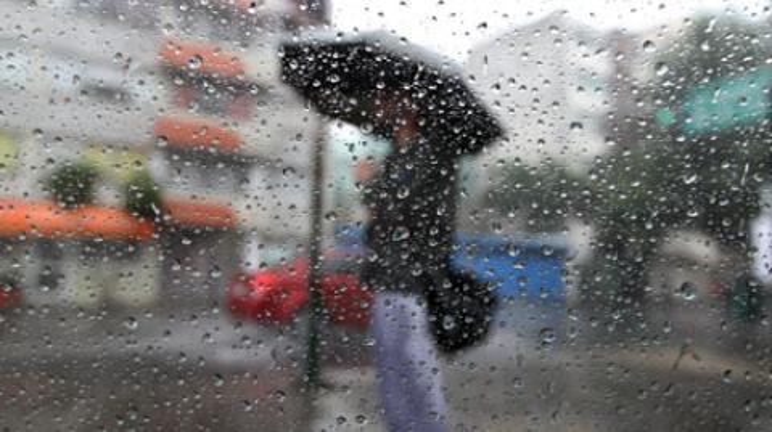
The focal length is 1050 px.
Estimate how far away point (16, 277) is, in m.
4.74
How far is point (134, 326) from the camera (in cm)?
479.7
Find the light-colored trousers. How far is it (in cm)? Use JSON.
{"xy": [407, 365], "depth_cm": 494.8}
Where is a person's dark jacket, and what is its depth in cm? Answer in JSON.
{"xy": [410, 219], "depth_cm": 499.6}
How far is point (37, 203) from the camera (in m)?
4.77
